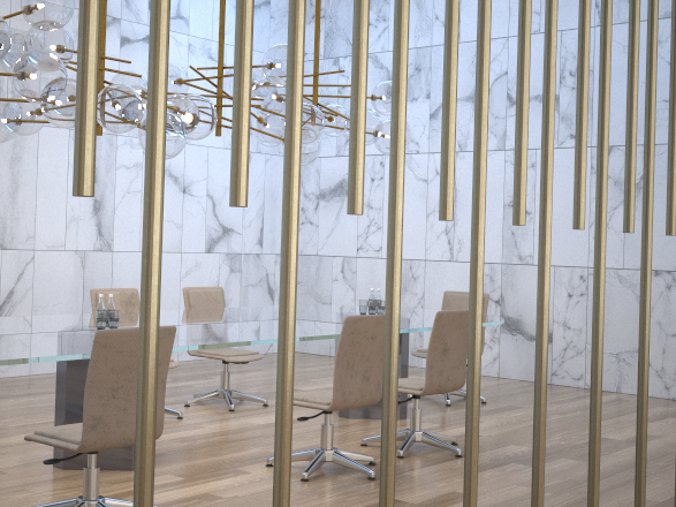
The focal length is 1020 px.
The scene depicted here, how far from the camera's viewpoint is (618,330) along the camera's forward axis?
10.5m

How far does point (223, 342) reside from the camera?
19.0 ft

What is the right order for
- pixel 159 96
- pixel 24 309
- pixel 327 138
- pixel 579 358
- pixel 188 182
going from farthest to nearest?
pixel 327 138 > pixel 188 182 > pixel 579 358 > pixel 24 309 > pixel 159 96

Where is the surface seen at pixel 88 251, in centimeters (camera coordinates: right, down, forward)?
(-262, -2, 1059)

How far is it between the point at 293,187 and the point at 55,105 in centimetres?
446

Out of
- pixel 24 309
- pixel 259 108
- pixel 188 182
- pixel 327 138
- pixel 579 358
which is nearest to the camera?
pixel 259 108

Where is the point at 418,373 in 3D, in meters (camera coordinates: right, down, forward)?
(0.89, 1.33, 11.41)

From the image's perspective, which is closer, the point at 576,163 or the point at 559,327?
the point at 576,163

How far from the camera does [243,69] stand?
1256 millimetres

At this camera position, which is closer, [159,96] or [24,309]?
[159,96]

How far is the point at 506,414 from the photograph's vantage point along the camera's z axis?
8897 millimetres

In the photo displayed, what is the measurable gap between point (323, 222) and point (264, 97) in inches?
225

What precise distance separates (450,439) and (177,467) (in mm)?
2089

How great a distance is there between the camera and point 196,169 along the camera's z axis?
11.8m

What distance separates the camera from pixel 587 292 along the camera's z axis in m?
10.7

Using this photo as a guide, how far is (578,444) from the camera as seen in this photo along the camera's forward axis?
25.1ft

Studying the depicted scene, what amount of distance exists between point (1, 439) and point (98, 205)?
163 inches

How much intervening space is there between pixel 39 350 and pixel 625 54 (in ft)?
24.4

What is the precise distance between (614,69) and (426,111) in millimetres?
2285

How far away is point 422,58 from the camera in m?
12.0

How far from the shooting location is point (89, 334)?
597 cm

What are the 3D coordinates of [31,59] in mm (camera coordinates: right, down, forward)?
(-1560, -988, 5102)

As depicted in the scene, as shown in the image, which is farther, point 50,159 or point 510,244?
point 510,244
